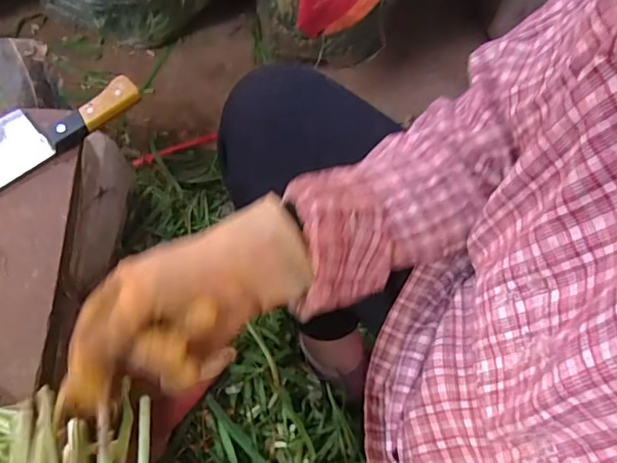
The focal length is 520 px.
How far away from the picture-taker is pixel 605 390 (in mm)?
215

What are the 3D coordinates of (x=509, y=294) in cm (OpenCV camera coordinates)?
(11.3, 3.7, 30.5)

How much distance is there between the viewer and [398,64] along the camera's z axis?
3.374 ft

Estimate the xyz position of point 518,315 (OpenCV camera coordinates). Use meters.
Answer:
(0.117, 0.047, 0.301)

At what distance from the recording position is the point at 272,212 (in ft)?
1.143

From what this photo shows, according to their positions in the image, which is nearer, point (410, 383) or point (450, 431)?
point (450, 431)

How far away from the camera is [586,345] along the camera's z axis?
222 millimetres

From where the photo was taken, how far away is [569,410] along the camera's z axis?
0.782 ft

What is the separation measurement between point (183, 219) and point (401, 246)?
51.5cm

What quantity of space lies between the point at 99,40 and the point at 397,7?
56.0cm

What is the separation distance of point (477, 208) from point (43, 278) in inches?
13.71

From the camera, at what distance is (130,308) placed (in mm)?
303

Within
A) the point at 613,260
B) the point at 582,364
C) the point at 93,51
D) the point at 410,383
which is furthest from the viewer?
the point at 93,51

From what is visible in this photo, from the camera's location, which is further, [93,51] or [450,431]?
[93,51]

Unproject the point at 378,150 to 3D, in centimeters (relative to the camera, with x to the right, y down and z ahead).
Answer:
(5.1, -5.9, 39.7)

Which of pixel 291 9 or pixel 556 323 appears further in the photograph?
pixel 291 9

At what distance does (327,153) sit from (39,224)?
11.11 inches

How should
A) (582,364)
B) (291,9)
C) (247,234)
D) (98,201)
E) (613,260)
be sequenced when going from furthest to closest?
(291,9)
(98,201)
(247,234)
(613,260)
(582,364)

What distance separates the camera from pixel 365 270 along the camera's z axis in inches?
14.29

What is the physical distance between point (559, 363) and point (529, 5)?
90.7 cm

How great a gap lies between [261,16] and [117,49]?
10.98 inches

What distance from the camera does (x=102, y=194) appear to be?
676 mm

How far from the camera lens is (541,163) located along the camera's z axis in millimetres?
289
